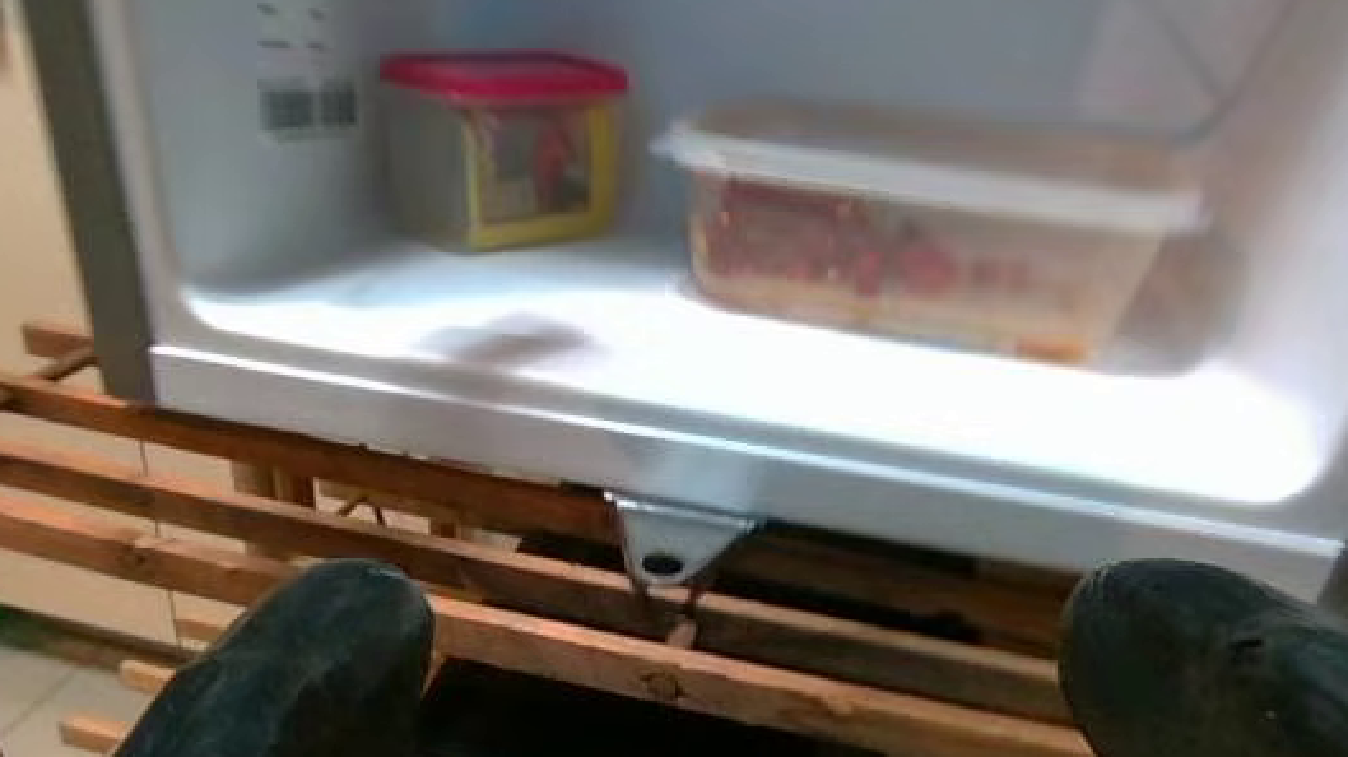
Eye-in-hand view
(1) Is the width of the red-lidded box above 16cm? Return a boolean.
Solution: False
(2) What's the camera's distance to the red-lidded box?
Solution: 40.7cm.
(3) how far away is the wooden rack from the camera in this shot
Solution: 27.3cm.
